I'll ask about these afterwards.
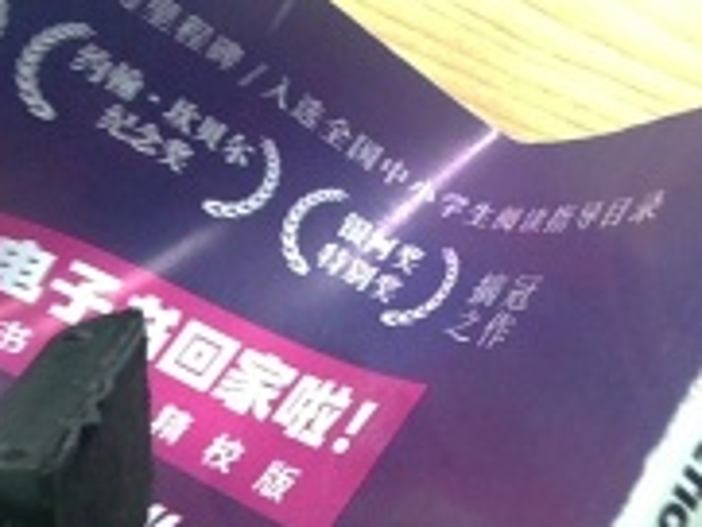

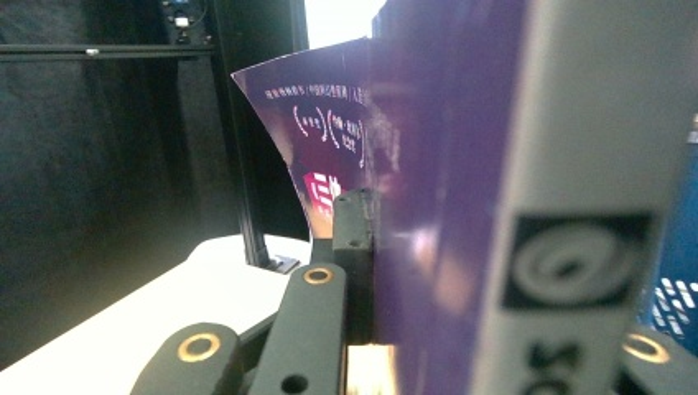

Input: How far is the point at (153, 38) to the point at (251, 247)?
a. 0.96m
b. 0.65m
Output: a
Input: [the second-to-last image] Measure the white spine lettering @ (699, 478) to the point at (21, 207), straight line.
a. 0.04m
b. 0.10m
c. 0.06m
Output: b
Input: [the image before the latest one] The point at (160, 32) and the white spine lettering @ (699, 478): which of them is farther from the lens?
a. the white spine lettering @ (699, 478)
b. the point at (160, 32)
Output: b
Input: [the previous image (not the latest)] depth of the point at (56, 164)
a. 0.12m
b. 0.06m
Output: a
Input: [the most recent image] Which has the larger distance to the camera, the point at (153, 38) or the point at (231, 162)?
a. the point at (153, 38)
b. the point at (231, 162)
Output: b
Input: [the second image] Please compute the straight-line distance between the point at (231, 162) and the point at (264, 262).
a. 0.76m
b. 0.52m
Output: b
